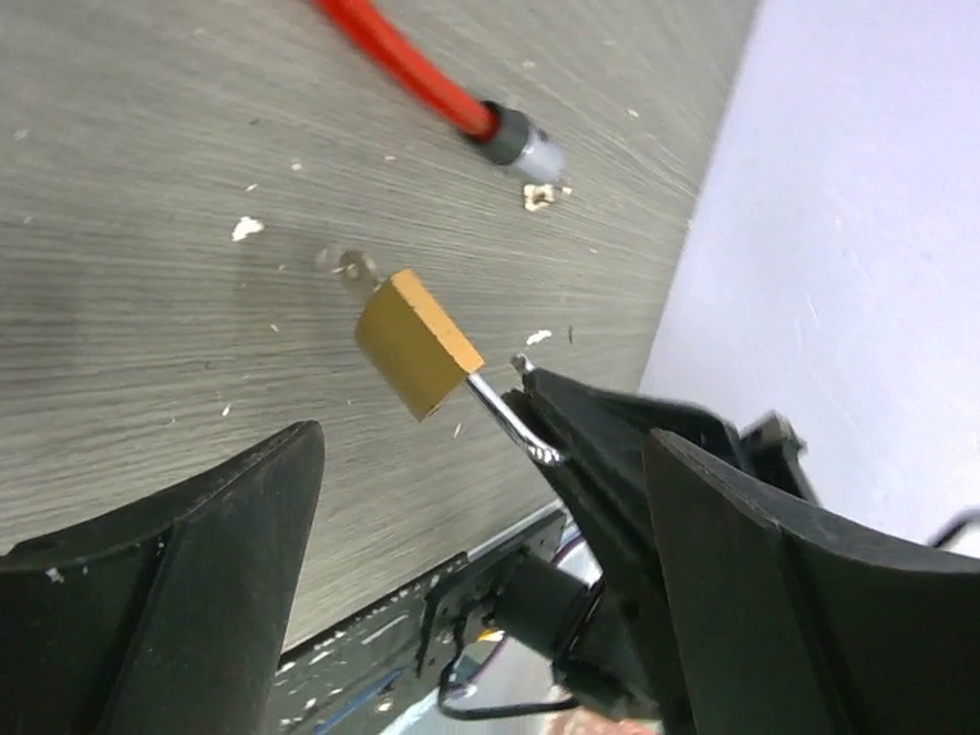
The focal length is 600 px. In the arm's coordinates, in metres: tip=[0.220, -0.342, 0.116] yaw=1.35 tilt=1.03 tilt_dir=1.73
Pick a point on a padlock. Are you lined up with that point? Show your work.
Padlock: pixel (406, 333)
Spot straight below the gripper: (221, 330)
Offset right in the picture ~ 0.028 m
Offset up in the picture ~ 0.003 m
Picture right, in the arm's axes = (cos(yaw), sin(yaw)) = (cos(1.35), sin(1.35)) = (0.219, 0.976)
Picture up, in the arm's axes = (-sin(yaw), cos(yaw)) = (-0.976, 0.219)
Move = offset right * picture right + offset up * picture up = 0.028 * (0.219, 0.976) + 0.003 * (-0.976, 0.219) = (0.003, 0.028) m
Goal = tip + move = (0.220, -0.342) + (0.003, 0.028) = (0.223, -0.314) m
Distance to move = sqrt(0.003**2 + 0.028**2) = 0.028 m
Lined up (within 0.02 m)? 0.028 >= 0.02, so no
